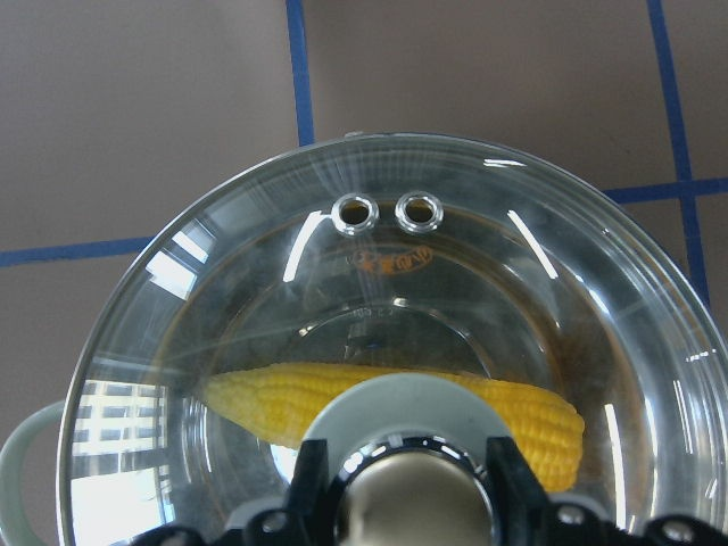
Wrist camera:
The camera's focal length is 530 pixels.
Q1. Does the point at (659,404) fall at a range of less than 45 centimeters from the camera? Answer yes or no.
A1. yes

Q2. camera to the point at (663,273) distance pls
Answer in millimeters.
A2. The depth is 198 millimeters.

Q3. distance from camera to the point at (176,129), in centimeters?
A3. The camera is 34.1 centimeters from the point at (176,129).

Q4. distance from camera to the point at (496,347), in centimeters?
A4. 28.2 centimeters from the camera.

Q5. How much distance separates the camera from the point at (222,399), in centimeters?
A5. Roughly 23.9 centimeters from the viewpoint.

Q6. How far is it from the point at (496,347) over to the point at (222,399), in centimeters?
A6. Just about 14.3 centimeters.

